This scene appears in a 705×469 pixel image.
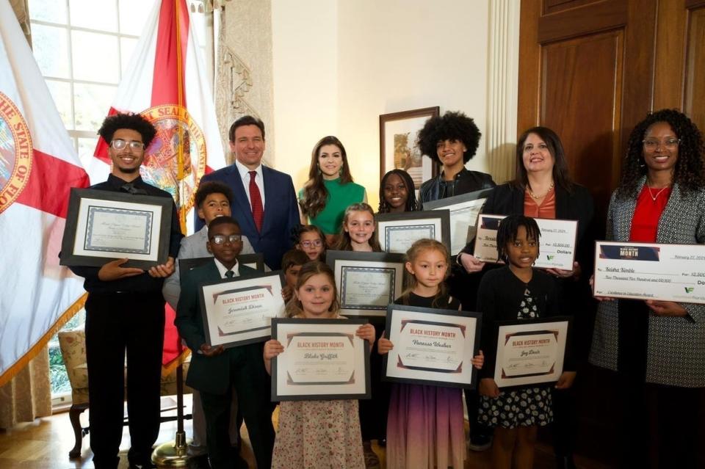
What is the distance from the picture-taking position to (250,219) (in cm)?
336

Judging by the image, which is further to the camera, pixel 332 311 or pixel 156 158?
pixel 156 158

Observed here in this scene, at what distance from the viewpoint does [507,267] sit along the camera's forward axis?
2531 mm

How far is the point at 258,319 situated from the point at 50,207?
1520 millimetres

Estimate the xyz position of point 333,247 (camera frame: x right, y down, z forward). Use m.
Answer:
(-0.11, 0.08, 3.12)

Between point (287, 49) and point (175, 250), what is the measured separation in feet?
9.80

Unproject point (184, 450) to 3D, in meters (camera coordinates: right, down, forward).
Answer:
(-1.06, 1.36, 3.39)

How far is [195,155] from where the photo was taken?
3.69 m

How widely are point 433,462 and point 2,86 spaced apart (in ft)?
9.89

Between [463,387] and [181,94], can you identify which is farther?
[181,94]

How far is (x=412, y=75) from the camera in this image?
15.1 feet

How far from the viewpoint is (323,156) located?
368cm

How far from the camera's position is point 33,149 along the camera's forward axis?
3035 mm

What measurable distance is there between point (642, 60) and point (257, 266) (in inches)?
96.5

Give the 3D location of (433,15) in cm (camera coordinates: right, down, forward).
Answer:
(66, -179, 438)

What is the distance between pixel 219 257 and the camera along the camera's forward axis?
8.64 feet

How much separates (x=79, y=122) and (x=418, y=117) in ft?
9.39

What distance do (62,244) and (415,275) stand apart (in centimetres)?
170

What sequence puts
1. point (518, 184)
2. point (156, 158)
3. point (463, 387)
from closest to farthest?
point (463, 387) → point (518, 184) → point (156, 158)

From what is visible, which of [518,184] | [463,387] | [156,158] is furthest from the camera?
[156,158]

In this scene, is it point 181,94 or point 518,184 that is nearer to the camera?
point 518,184

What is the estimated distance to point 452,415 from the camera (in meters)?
2.47

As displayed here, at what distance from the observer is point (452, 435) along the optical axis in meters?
2.46
